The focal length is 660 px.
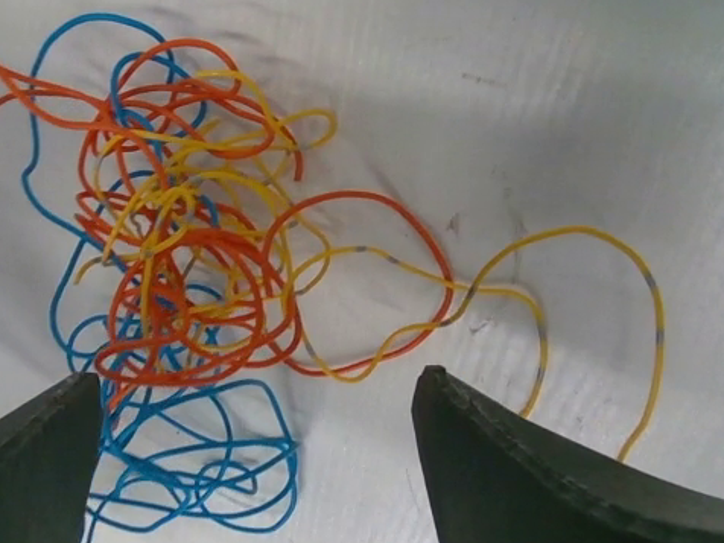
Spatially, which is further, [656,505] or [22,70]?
[22,70]

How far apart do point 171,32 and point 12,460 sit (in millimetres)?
141

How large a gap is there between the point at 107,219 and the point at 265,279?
0.205 ft

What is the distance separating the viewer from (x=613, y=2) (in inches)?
6.04

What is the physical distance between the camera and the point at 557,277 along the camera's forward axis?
17.4 centimetres

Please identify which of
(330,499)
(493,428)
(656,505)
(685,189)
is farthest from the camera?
(330,499)

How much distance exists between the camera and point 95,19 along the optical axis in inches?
7.68

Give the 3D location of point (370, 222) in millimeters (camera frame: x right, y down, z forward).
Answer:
(1, -14, 185)

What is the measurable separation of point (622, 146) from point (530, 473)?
0.322 ft

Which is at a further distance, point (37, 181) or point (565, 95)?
point (37, 181)

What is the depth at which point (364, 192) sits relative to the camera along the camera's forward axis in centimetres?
18.1

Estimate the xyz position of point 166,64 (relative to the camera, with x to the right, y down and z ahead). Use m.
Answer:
(-0.059, -0.062, 0.189)

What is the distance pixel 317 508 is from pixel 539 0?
16.5 cm

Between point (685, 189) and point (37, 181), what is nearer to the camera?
point (685, 189)

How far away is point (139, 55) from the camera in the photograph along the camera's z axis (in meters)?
0.19

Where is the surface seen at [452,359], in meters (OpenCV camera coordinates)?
(0.024, 0.025, 0.189)

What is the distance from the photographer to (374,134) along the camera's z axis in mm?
178

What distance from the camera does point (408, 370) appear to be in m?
0.20

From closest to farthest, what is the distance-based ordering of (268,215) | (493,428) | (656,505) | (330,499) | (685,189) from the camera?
(656,505)
(493,428)
(685,189)
(268,215)
(330,499)

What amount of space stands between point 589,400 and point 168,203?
128 millimetres

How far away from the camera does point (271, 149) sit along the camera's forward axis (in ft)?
0.61

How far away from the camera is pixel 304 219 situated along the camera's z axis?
0.628 ft
